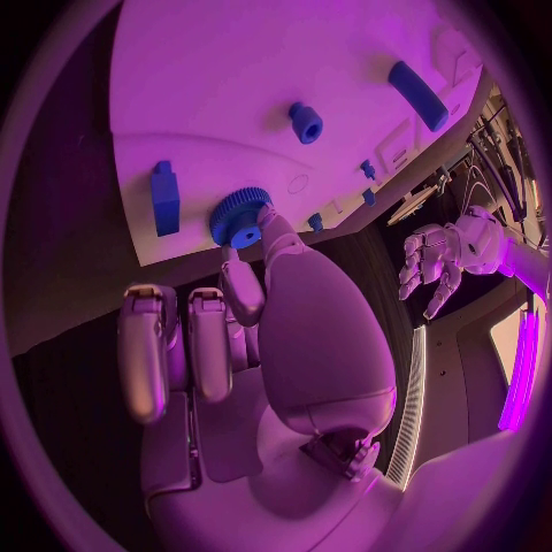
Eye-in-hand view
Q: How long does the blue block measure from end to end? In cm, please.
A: I make the blue block about 3 centimeters.
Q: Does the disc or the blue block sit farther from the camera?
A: The disc, I'd say.
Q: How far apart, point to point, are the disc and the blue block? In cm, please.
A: Best guess: 7 centimeters.
